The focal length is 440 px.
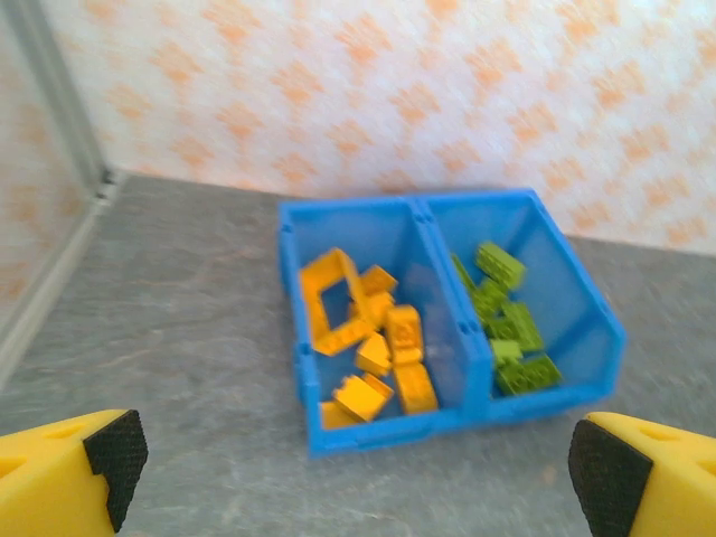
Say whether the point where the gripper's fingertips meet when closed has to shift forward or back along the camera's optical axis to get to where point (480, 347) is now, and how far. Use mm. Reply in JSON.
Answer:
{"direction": "forward", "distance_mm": 290}

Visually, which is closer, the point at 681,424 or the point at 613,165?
the point at 681,424

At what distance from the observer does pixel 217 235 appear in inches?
22.44

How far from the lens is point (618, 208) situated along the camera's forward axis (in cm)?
61.5

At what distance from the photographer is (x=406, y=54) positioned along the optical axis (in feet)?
1.572

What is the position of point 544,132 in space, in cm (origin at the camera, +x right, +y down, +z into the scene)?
(23.5, -16.8, 53.5)

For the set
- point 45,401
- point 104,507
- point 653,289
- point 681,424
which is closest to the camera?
point 104,507

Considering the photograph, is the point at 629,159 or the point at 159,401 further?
the point at 629,159

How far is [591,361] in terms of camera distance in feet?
1.456

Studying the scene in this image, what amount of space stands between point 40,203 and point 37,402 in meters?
0.268

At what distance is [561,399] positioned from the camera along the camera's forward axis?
424 millimetres

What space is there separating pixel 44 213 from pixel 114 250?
4.74 inches

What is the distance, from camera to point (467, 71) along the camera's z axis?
0.487 meters

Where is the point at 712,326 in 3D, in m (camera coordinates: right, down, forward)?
(0.476, 0.075, 0.578)

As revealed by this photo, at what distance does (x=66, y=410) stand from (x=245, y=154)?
0.368 meters

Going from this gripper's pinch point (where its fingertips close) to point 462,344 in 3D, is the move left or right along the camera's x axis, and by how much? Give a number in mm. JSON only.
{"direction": "right", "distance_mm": 96}

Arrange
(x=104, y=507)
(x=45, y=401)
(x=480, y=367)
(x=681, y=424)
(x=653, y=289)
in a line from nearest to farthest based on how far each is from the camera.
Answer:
(x=104, y=507), (x=480, y=367), (x=45, y=401), (x=681, y=424), (x=653, y=289)

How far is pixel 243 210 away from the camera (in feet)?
1.971

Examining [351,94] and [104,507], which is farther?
[351,94]

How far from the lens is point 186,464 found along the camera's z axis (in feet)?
1.313

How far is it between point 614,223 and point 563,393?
33.0cm

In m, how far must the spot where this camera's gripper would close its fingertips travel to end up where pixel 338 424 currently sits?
0.346

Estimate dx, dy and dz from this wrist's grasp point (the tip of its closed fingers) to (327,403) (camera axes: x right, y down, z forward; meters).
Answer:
(-0.026, 0.096, 0.337)

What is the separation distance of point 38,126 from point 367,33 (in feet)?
1.345

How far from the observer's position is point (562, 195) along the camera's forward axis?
0.605m

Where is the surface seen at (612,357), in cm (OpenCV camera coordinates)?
(24.9, 8.4, 41.8)

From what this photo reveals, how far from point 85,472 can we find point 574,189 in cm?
64.3
